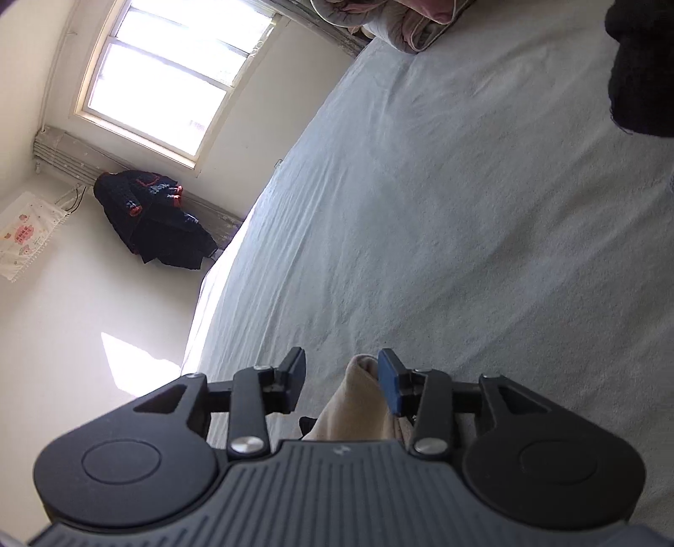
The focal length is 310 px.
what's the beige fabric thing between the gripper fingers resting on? the bed
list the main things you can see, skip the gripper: bed with a sheet, window, dark clothing, folded bedding, beige fabric item, hanging cloth
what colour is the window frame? white
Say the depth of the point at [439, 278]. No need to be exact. 24 centimeters
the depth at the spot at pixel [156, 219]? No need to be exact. 205 centimeters
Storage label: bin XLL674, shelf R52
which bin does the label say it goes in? XLL674
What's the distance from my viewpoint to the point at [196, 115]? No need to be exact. 206 centimeters
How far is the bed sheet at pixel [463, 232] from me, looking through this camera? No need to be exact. 23 centimeters
